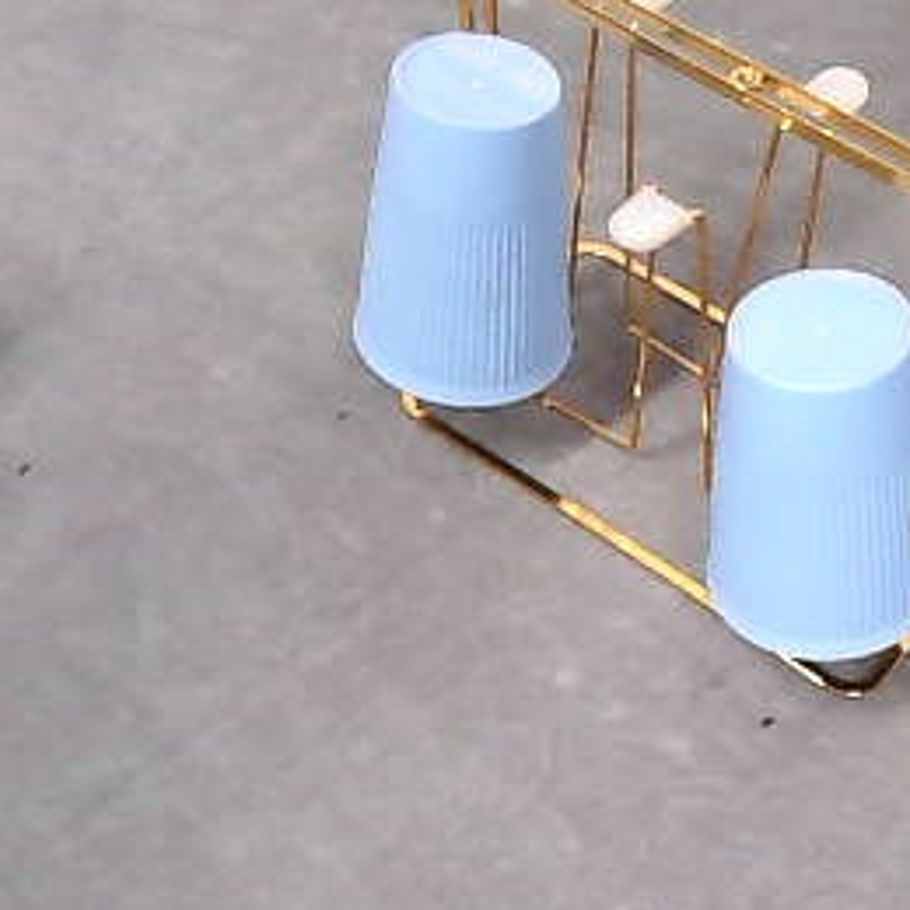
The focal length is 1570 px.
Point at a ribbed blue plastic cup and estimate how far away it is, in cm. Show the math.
Position in the image: (460, 302)
Endpoints: (463, 33), (463, 404)
Size in the image = 404 - 33 = 371 px
Physical size ~ 11.9 cm
Distance = focal length * physical size / size in the image = 1570 * 11.9 / 371 = 50.4 cm
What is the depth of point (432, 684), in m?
0.557
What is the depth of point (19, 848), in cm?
51.2
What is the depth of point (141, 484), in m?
0.598
